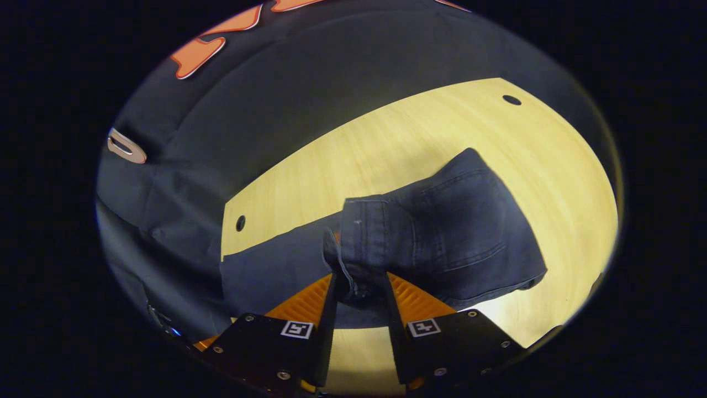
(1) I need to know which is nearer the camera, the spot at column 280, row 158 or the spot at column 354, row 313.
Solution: the spot at column 354, row 313
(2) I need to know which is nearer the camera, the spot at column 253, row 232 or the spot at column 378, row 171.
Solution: the spot at column 378, row 171
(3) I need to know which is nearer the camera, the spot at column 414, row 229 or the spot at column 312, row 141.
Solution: the spot at column 414, row 229
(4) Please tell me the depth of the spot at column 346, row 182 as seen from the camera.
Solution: 32.3 cm
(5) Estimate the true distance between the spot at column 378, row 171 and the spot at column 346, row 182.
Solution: 6.3 cm
